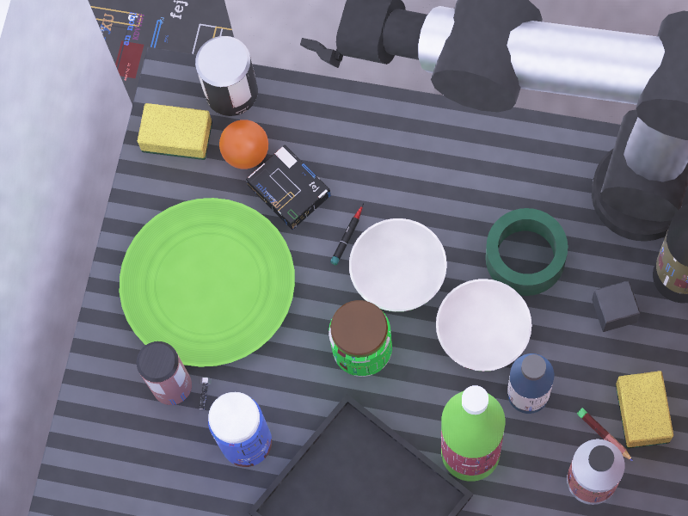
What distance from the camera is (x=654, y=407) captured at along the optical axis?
2240 mm

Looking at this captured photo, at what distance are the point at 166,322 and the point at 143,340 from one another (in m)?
0.040

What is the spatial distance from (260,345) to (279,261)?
11.9 cm

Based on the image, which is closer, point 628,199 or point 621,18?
point 628,199

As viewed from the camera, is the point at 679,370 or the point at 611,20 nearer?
the point at 679,370

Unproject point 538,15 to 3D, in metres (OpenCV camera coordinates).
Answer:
(0.227, -0.283, 2.048)

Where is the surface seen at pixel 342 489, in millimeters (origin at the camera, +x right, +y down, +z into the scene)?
(-2, 299, 2266)

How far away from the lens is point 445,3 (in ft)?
9.331

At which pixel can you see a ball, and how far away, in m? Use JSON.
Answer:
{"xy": [243, 144], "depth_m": 2.354}

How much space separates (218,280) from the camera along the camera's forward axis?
7.745 feet

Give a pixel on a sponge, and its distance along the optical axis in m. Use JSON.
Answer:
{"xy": [175, 131], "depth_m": 2.393}

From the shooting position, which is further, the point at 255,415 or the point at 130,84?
the point at 130,84

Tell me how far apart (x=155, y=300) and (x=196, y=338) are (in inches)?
3.09

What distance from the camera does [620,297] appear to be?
2.280 metres

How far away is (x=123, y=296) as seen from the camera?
2348mm

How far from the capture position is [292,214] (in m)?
2.359

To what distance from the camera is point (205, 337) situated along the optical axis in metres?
2.334

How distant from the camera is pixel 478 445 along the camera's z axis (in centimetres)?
207.6

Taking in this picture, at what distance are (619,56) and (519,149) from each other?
0.439m
